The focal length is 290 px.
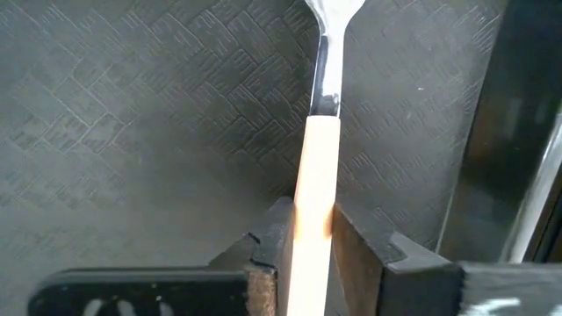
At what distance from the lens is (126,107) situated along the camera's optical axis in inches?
4.04

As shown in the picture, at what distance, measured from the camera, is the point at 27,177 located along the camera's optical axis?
0.11 m

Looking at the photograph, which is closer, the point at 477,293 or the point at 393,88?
the point at 477,293

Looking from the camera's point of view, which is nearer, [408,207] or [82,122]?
[82,122]

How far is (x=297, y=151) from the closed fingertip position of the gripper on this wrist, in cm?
2.3

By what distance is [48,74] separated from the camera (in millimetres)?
97

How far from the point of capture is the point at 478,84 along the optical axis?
0.11 metres

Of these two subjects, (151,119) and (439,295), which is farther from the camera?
(151,119)

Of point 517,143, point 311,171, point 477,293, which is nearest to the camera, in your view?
point 477,293

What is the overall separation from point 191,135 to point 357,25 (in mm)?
74

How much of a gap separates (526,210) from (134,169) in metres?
0.17

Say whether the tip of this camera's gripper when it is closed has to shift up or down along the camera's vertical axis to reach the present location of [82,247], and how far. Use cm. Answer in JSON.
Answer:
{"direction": "down", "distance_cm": 1.9}

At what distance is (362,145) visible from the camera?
11.8cm

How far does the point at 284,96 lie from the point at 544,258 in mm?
142

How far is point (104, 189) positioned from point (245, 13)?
8.6cm

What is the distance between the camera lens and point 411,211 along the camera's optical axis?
13.0 centimetres

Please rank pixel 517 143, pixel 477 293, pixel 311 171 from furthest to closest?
1. pixel 517 143
2. pixel 311 171
3. pixel 477 293

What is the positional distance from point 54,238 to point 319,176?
112 millimetres

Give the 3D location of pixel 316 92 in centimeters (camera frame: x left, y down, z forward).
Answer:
(-1.0, -2.3, 9.7)

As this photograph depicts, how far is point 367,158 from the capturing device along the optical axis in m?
0.12

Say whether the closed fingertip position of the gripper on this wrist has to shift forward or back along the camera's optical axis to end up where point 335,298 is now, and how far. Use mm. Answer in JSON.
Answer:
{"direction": "forward", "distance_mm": 32}

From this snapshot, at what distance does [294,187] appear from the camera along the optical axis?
119 mm

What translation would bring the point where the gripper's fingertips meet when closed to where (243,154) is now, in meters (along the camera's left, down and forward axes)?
(0.027, -0.020, 0.003)

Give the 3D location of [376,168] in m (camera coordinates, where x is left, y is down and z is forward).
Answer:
(-0.038, 0.004, 0.122)

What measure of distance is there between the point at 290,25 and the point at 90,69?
71mm

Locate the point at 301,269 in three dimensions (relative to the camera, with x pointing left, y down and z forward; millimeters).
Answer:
(-5, 38, 99)

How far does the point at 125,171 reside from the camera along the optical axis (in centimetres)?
11.0
